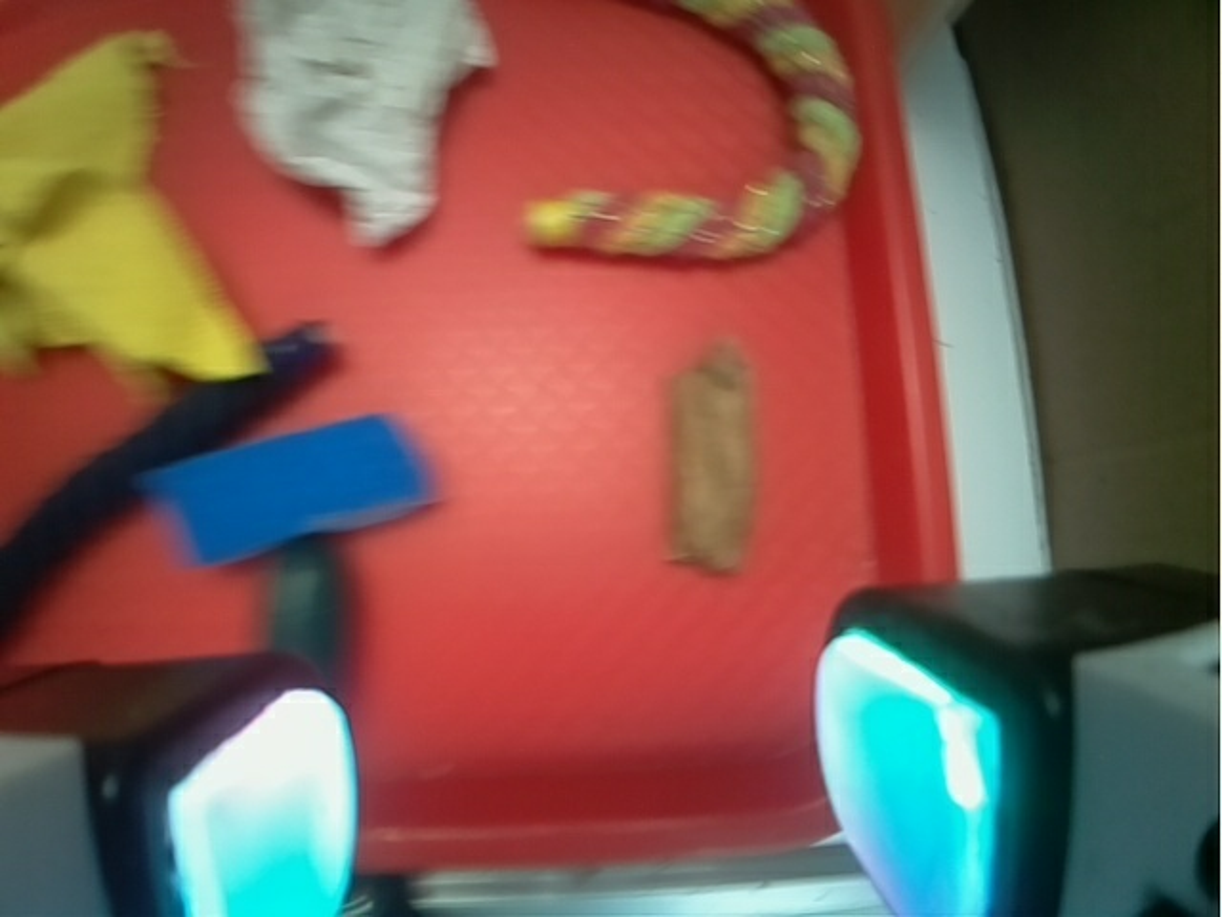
Taking its longest dimension, the wood chip near 709,482 measures about 6.7 cm.
The real width of the wood chip near 709,482 is roughly 2.5 cm.
Along the camera's viewing axis, the wood chip near 709,482 is 18.3 cm out.
